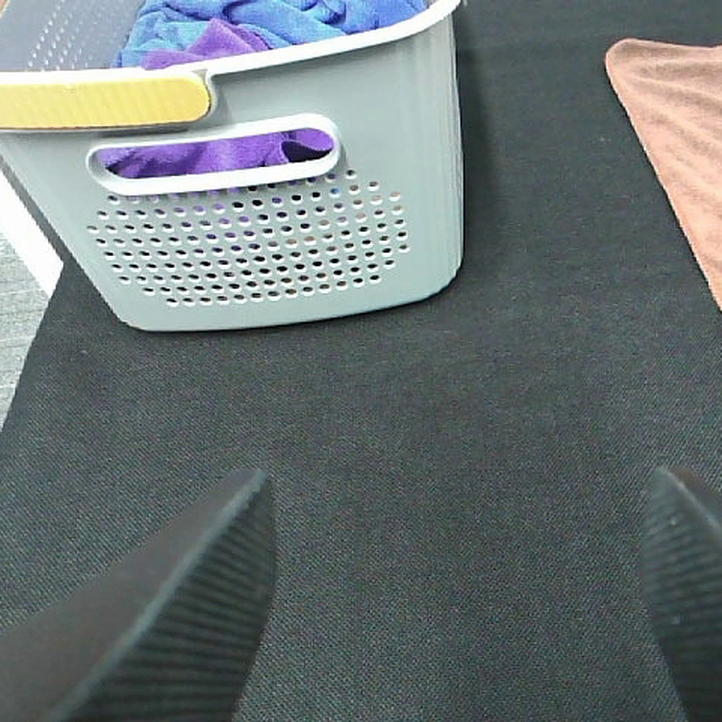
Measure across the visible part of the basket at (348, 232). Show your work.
Actual size: about 23.4 cm
Edges: (8, 165), (461, 165)
Size in pixels = 461 - 8 = 453 px
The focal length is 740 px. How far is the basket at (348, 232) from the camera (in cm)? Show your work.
Distance = focal length * actual size / size in pixels = 740 * 23.4 / 453 = 38.2 cm
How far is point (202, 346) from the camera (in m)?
0.475
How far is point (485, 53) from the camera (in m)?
0.679
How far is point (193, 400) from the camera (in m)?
0.447
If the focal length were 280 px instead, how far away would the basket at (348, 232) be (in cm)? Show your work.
Distance = focal length * actual size / size in pixels = 280 * 23.4 / 453 = 14.5 cm
